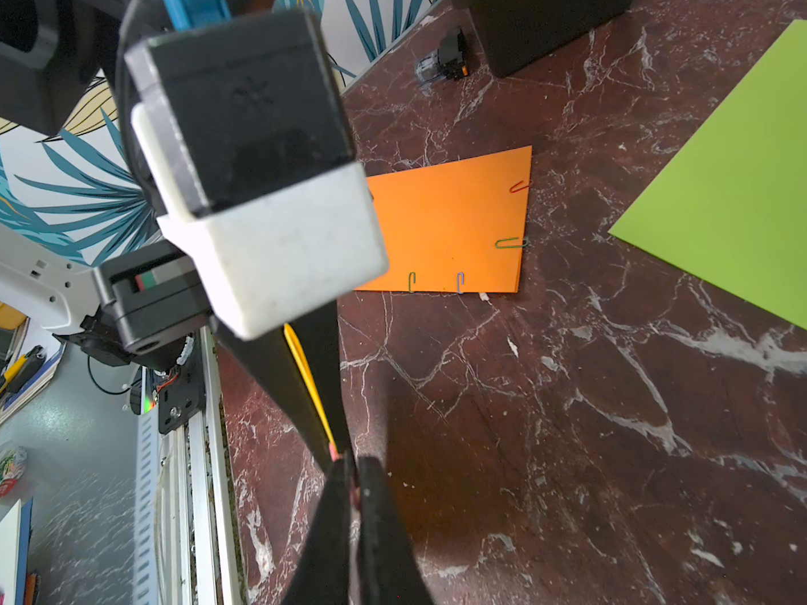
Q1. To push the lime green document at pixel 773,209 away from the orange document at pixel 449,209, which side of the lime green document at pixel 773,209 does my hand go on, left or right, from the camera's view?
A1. left

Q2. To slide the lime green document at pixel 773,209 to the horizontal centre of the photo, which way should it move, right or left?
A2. left

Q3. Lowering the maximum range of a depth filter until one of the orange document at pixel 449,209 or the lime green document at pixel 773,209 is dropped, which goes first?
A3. the orange document

